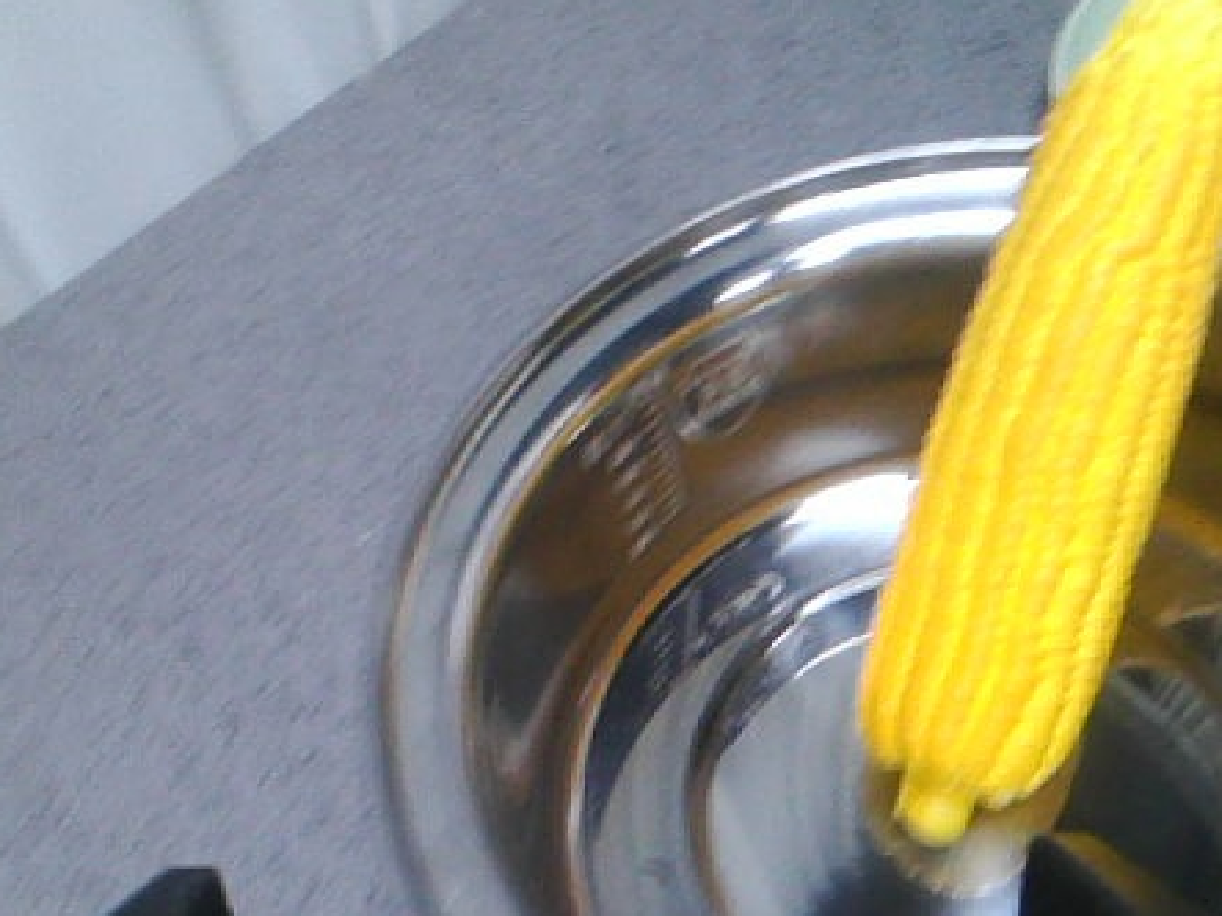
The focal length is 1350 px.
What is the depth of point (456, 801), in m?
0.26
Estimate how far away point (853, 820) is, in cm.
33.8
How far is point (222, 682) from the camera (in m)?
0.43
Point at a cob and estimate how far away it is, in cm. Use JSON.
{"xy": [1060, 406], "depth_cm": 26.8}
